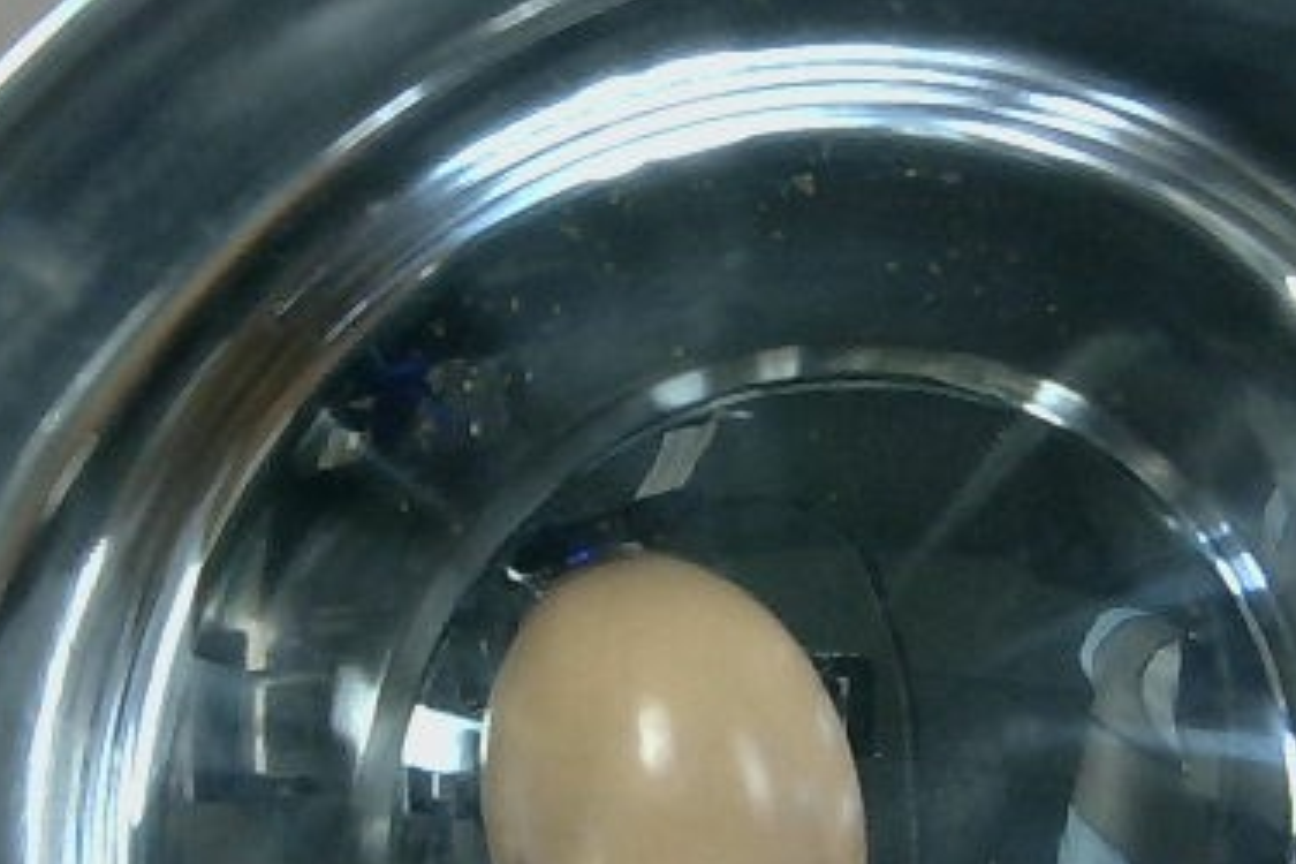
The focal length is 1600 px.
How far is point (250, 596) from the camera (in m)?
0.190
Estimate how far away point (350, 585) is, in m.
0.200
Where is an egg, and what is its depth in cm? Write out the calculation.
Position in the image: (672, 789)
Edges: (492, 862), (854, 772)
Apparent size = √((854 - 492)² + (862 - 772)²) = 373 px
True size ≈ 4.4 cm
Distance from the camera = focal length · true size / apparent size = 1600 · 4.4 / 373 = 18.9 cm
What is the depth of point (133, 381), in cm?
14.4
